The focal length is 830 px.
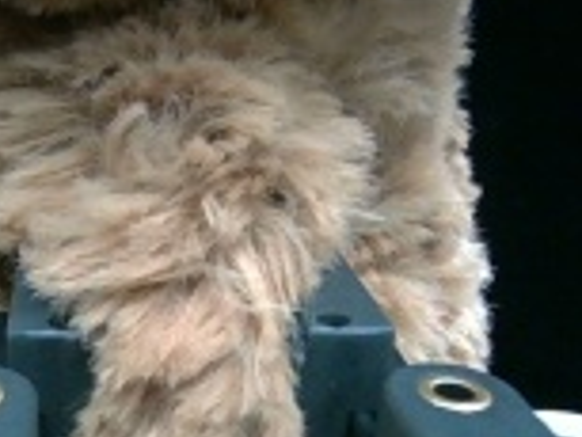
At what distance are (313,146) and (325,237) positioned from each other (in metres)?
0.010

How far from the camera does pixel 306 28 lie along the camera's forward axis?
101 mm

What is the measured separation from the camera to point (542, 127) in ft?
3.782

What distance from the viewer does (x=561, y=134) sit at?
114.2cm

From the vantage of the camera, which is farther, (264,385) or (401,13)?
(401,13)

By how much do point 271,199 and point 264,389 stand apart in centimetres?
2.1

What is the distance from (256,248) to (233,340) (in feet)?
0.035

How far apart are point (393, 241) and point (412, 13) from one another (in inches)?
1.09

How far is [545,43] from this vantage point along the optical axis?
3.713 ft

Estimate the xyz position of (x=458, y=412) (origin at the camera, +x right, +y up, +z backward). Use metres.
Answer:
(0.014, -0.017, -0.077)

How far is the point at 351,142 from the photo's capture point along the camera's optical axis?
0.099 metres

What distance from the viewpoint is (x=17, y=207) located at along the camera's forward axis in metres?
0.086

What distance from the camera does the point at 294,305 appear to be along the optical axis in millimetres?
87

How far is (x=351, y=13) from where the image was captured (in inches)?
4.07

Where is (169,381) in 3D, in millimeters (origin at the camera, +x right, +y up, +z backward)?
(-12, -16, -78)

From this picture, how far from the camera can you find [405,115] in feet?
0.356

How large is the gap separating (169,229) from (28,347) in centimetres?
1.9

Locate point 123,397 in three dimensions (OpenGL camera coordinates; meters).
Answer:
(-0.016, -0.017, -0.078)
